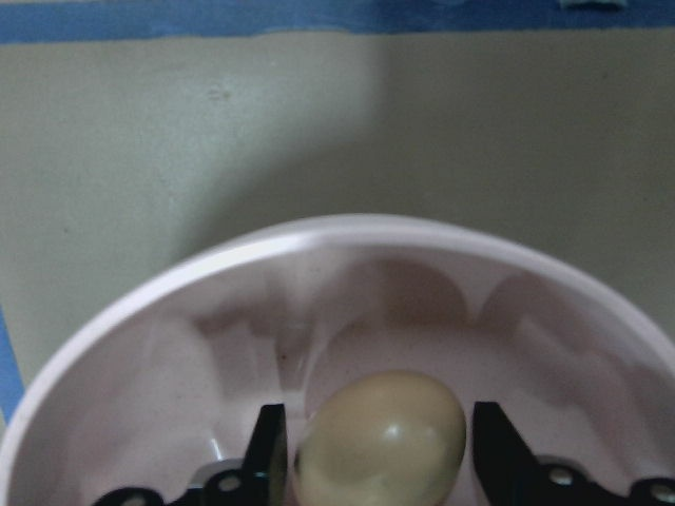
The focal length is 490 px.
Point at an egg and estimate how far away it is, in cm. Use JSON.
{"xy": [383, 443], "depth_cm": 14.1}
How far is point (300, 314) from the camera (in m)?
0.158
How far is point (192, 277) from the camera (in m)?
0.152
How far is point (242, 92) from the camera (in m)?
0.138
